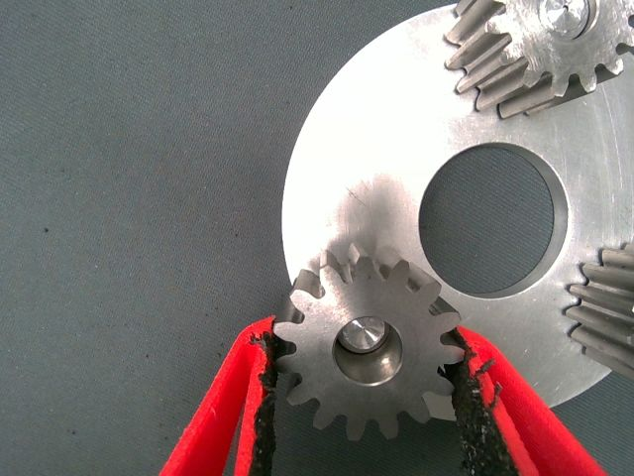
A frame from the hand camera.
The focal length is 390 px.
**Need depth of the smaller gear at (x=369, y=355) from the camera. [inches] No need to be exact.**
4

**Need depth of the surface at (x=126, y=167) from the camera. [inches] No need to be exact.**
5

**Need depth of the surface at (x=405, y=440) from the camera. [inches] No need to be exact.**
6

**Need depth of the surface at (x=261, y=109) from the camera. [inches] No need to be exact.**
5

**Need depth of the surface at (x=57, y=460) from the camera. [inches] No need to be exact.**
5

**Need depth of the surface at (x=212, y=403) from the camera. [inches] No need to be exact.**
3

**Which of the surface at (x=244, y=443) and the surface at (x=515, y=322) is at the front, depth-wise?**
surface at (x=244, y=443)

